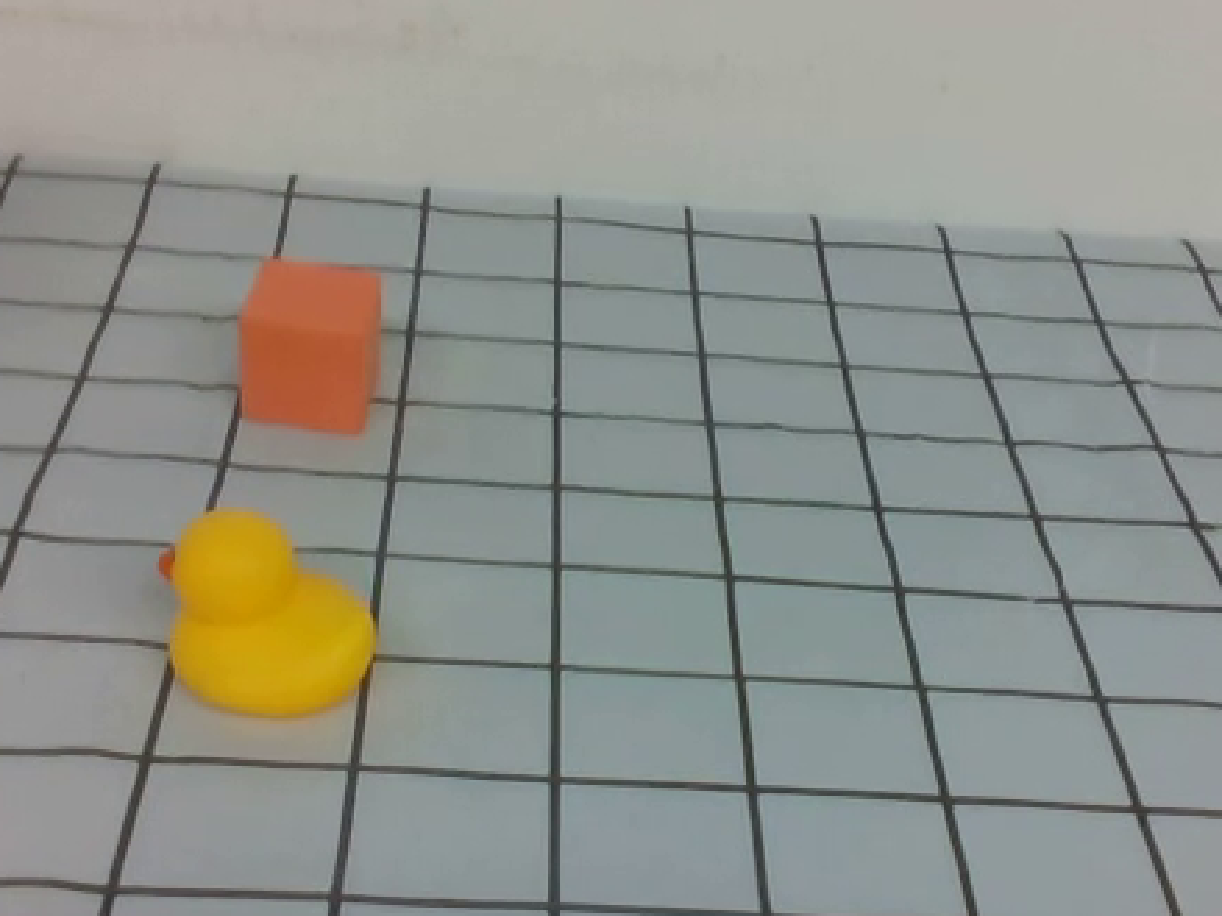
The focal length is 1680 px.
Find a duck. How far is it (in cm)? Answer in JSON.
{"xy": [271, 641], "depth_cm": 38.5}
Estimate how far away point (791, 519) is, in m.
0.471
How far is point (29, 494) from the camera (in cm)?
44.4
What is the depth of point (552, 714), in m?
0.404
